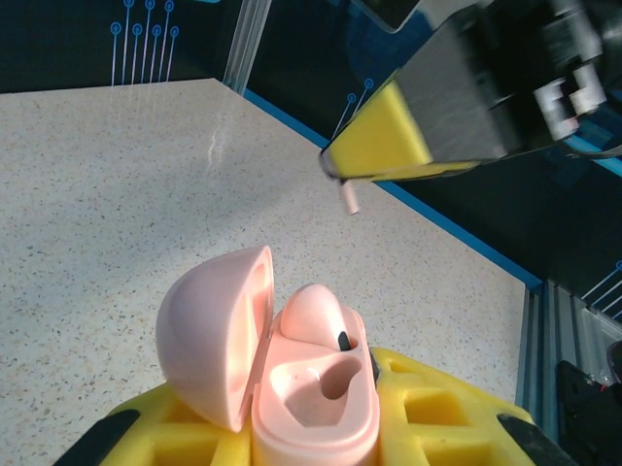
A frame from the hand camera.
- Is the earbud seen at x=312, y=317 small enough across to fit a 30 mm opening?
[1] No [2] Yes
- [2]
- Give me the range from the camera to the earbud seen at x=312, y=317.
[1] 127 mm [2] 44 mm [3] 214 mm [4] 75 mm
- [4]
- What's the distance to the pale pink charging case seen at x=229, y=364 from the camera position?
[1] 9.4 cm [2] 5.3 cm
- [2]
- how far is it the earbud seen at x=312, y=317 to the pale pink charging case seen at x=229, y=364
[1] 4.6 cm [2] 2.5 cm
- [2]
